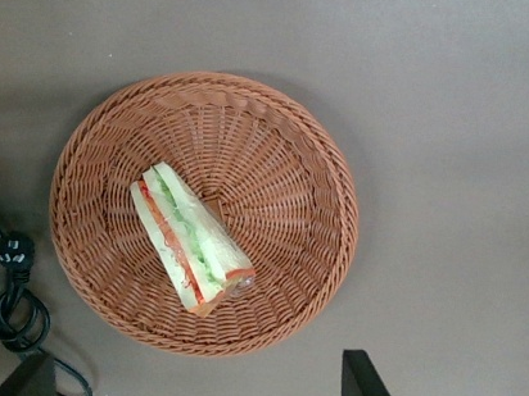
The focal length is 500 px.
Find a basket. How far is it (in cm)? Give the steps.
Pixel: (294, 148)
Endpoints: (50, 214), (357, 214)
Apparent span = 357 - 50 = 307 px
True span ~ 29.1 cm
Distance = focal length * true span / apparent span = 500 * 29.1 / 307 = 47.4 cm
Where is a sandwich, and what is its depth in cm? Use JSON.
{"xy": [193, 254], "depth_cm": 43.1}
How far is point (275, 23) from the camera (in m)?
0.48
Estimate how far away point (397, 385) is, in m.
0.59
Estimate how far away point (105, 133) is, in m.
0.47
